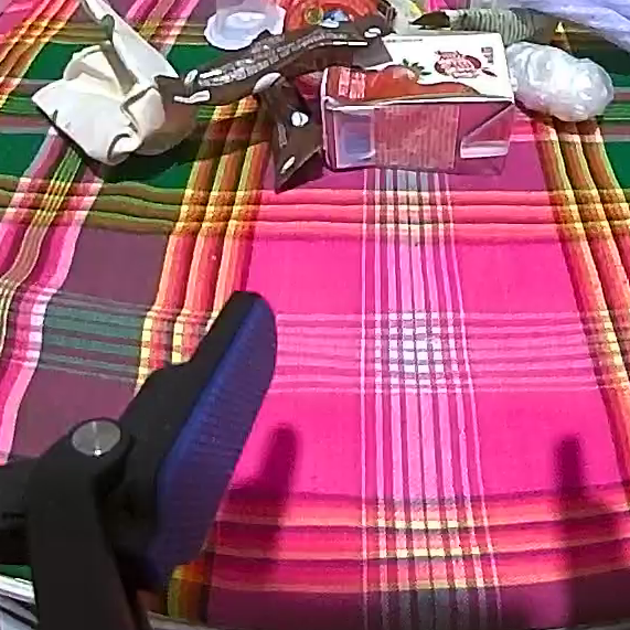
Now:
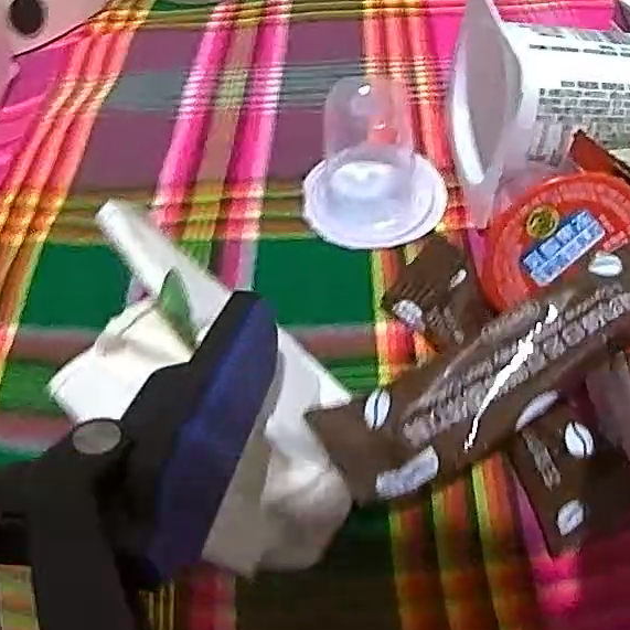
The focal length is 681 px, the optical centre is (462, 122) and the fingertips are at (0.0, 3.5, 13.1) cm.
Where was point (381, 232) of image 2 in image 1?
[245, 43]
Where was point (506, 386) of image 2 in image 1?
[255, 70]
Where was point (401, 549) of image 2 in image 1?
[194, 179]
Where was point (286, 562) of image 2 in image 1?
[126, 151]
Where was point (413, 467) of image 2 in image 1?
[195, 96]
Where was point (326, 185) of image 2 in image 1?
[221, 21]
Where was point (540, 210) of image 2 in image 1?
[312, 6]
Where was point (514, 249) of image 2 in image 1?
[294, 29]
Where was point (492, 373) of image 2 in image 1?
[250, 64]
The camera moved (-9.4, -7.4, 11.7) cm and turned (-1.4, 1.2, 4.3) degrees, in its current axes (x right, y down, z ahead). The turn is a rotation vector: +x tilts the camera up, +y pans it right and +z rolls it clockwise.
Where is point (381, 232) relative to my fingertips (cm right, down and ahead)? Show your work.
In image 1: (245, 43)
Lens distortion: small
Corrected for the turn = (245, 43) rotated by (1.4, -1.2, -4.3) degrees = (223, 43)
Shift in y = 43 - 232 = -189 px
Pixels from centre = 43 - 122 = -79 px
Depth = (focal length * move down - pixels from centre * move ahead) / shift = (681 * (-7.4) - (-79) * 11.7) / (-189) = (-5039.4 - (-924.3)) / (-189) = -4115.1 / (-189) = 21.8 cm
Right of the camera = (x - centre x) * depth / focal length = (381 - 462) * 21.8 / 681 = -2.6 cm
Down from the camera = (y - centre y) * depth / focal length = (232 - 122) * 21.8 / 681 = 3.5 cm
Offset = (right, down, depth) - fingertips = (-2.6, 3.5, 21.8) - (0.0, 3.5, 13.1) = (-2.6, 0.0, 8.7) cm
If I closed now, would that point be between the fingertips? no
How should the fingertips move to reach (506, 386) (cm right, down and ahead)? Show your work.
In image 1: (255, 70)
Lens distortion: noticeable, but triangulation still works here
Corrected for the turn = (255, 70) rotated by (1.4, -1.2, -4.3) degrees = (235, 69)
Shift in y = 69 - 386 = -317 px
Pixels from centre = 69 - 122 = -53 px
Depth = (focal length * move down - pixels from centre * move ahead) / shift = (681 * (-7.4) - (-53) * 11.7) / (-317) = (-5039.4 - (-620.1)) / (-317) = -4419.3 / (-317) = 13.9 cm
Right of the camera ~ 1.0 cm
Down from the camera ~ 5.7 cm
Offset = (right, down, depth) - fingertips = (1.0, 5.7, 13.9) - (0.0, 3.5, 13.1) = (1.0, 2.2, 0.8) cm
If I closed now, would that point be between the fingertips? no
